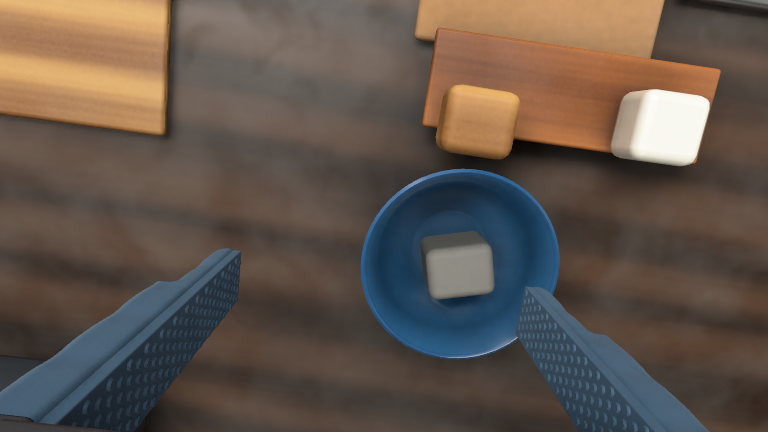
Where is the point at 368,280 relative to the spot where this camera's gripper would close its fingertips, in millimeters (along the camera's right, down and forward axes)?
(-7, -3, 22)

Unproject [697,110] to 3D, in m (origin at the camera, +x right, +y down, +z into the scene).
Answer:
(0.145, -0.049, 0.208)

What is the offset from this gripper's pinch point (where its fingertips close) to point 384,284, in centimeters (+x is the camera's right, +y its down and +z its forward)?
(0.1, 0.3, 4.5)

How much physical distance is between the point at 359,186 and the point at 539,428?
0.199 m

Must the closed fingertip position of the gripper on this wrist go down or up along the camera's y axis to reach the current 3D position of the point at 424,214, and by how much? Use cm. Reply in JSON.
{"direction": "up", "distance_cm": 3.6}

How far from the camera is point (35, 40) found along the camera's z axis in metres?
0.238

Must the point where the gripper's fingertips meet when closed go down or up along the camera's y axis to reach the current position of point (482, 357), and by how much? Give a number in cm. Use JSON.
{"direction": "down", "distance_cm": 5.5}

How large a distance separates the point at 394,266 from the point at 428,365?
7.5 cm

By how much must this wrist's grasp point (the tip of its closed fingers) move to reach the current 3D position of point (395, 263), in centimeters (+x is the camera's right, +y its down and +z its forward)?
(0.8, -0.8, 5.3)

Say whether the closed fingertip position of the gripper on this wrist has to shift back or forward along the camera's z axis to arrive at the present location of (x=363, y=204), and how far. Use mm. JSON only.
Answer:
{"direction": "forward", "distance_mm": 59}

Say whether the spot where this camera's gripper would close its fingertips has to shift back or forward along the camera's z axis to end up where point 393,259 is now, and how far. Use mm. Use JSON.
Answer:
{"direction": "forward", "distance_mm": 52}

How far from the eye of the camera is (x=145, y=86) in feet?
0.797

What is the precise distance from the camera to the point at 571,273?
274 mm

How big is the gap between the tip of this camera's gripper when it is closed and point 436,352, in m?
0.054

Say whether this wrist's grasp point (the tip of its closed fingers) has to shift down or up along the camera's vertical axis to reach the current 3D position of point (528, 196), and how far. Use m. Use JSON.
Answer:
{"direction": "up", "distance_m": 0.045}

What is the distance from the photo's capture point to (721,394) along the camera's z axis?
0.958 feet

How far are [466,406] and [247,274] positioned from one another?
0.164m

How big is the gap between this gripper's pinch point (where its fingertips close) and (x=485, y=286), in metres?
0.059

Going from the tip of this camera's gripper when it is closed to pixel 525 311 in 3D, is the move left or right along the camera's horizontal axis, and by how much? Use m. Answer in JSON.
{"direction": "right", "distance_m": 0.064}

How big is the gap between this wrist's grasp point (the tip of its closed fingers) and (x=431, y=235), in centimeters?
6.7
